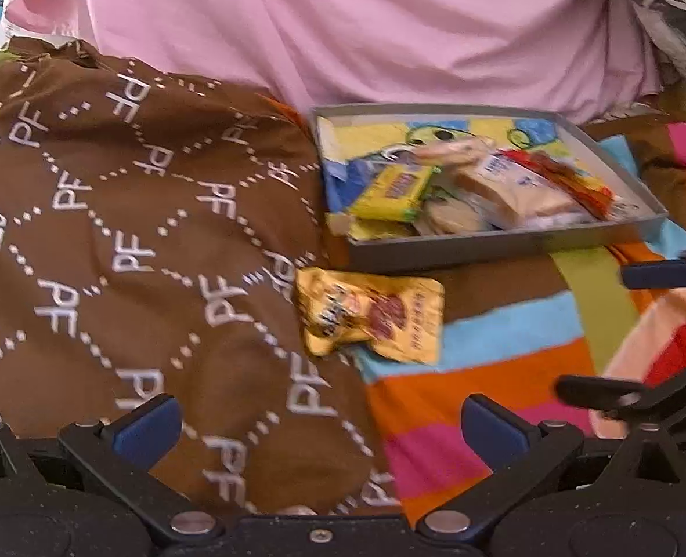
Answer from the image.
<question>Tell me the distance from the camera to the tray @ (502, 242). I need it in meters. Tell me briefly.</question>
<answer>0.341 m.</answer>
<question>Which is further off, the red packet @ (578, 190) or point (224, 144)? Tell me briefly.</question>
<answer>The red packet @ (578, 190).</answer>
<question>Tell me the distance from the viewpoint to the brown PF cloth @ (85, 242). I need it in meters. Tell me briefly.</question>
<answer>That's 0.249 m.</answer>
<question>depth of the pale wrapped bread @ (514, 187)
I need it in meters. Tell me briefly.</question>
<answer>It's about 0.369 m away.</answer>
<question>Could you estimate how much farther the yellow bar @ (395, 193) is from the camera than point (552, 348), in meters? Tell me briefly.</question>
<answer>The yellow bar @ (395, 193) is 0.055 m farther back.</answer>
